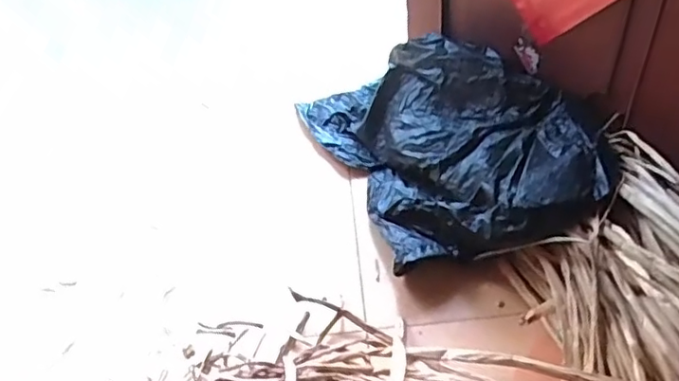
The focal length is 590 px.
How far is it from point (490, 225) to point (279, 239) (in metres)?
0.381

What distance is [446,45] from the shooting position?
107.0 cm

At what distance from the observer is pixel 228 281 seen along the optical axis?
3.318 feet

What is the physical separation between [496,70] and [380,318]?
46.3 centimetres

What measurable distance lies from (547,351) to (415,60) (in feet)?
1.885

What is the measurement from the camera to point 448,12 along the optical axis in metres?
1.239

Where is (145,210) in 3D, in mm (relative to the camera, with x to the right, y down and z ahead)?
(-375, 39, 1146)

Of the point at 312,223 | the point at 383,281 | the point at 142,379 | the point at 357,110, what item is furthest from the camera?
the point at 357,110

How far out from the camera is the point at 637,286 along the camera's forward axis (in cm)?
78.2

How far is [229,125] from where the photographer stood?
1307 mm

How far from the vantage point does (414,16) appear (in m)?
1.298

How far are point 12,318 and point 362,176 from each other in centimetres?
65.2

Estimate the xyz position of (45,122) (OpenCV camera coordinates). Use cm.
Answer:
(-71.6, -16.5, 144.0)

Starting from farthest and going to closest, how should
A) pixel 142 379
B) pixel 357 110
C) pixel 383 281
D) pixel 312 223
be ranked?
pixel 357 110, pixel 312 223, pixel 383 281, pixel 142 379

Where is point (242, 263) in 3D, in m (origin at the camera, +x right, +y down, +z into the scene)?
(-0.171, 0.128, 1.041)

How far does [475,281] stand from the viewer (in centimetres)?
94.3

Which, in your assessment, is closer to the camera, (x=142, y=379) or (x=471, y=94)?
(x=142, y=379)

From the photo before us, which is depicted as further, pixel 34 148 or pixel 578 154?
pixel 34 148

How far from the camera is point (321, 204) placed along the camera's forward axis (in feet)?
3.664

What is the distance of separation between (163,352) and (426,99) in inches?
24.90

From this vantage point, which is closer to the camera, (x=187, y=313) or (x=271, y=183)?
(x=187, y=313)

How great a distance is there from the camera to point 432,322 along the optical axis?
0.911m

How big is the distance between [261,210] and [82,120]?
0.603m
